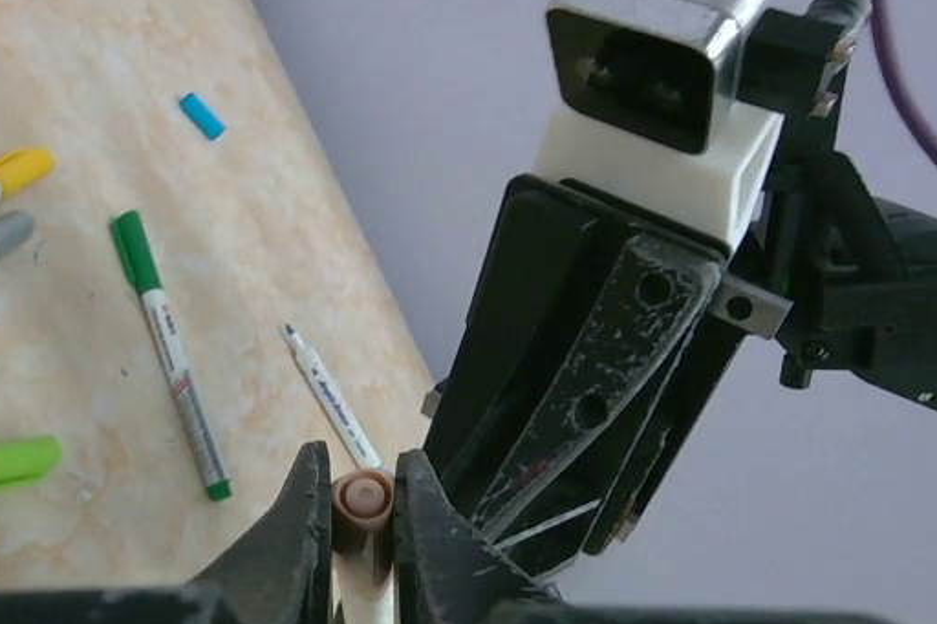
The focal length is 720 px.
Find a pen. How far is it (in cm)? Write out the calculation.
Position in the image: (129, 233)
Edge pixels: (122, 216), (219, 500)
Apparent size = √((219 − 122)² + (500 − 216)²) = 300 px
Actual size ≈ 13.8 cm
Distance = focal length × actual size / apparent size = 720 × 13.8 / 300 = 33.1 cm
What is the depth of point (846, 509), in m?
0.622
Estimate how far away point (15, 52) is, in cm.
32.3
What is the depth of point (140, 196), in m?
0.365
